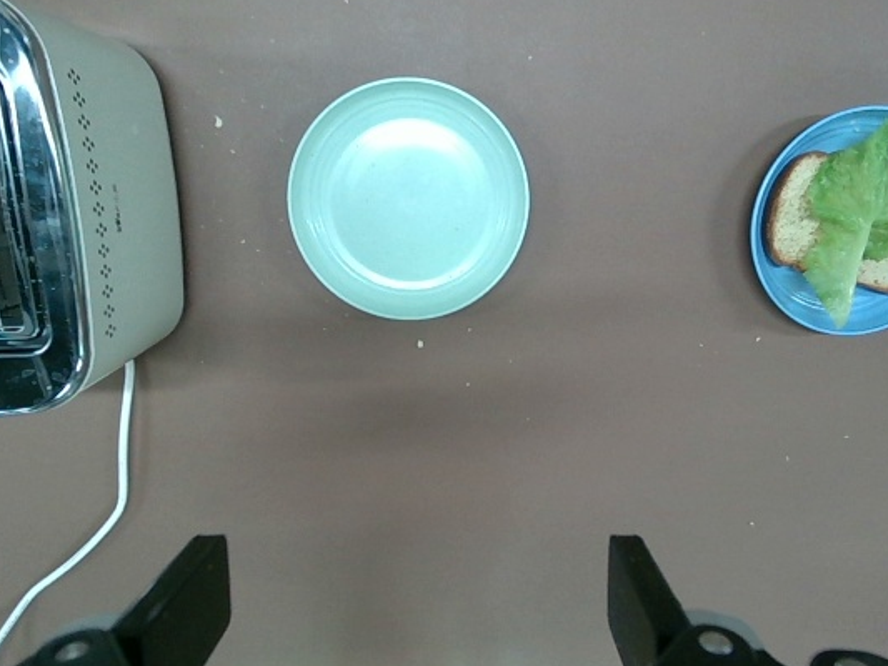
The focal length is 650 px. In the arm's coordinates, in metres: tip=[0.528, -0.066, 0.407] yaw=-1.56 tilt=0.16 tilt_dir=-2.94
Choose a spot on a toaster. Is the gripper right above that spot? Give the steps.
Toaster: at (54, 248)
Going straight down, the gripper lands at: (434, 263)
Error right in the picture ≈ -0.218 m
Error up in the picture ≈ 0.045 m
Picture right, in the arm's axes = (cos(yaw), sin(yaw)) = (cos(-1.56), sin(-1.56)) = (0.011, -1.000)
Picture up, in the arm's axes = (-sin(yaw), cos(yaw)) = (1.000, 0.011)
Move = error right × picture right + error up × picture up = -0.218 × (0.011, -1.000) + 0.045 × (1.000, 0.011) = (0.043, 0.218) m
Target = tip + move = (0.528, -0.066) + (0.043, 0.218) = (0.571, 0.152) m
Distance to move = √(0.043² + 0.218²) = 0.222 m
Lined up (within 0.02 m)? 0.222 ≥ 0.02, so no
